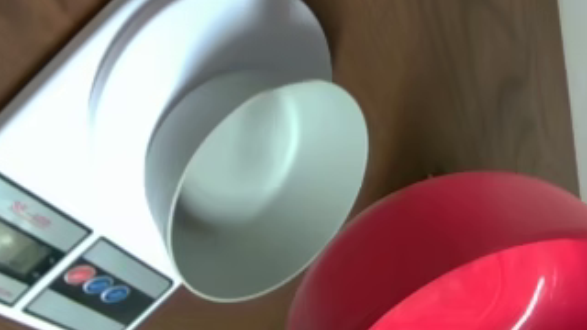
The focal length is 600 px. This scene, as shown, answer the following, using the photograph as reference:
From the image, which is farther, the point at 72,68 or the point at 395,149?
the point at 395,149

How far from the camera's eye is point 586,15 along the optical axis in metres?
0.54

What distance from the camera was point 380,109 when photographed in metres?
0.45

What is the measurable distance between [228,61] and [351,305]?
8.62 inches

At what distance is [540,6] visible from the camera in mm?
540

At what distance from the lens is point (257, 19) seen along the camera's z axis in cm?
28.8

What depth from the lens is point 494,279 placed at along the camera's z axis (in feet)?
0.38

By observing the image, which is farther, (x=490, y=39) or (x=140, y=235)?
(x=490, y=39)

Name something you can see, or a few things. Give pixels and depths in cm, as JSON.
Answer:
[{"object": "scale", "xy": [8, 239], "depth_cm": 27.9}, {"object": "bowl", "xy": [265, 193], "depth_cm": 34.4}]

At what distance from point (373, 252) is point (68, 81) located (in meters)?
0.21

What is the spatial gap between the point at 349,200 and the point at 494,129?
32.1 centimetres

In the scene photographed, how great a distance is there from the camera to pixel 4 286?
0.29m

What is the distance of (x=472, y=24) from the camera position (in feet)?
1.58

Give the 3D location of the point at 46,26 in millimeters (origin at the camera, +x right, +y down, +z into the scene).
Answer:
(-109, -61, 265)

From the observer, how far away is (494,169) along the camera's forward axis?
2.084 ft

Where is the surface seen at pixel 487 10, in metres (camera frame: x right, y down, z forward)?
(0.159, -0.127, 0.484)

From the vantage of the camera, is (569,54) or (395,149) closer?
(395,149)

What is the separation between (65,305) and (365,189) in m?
0.25
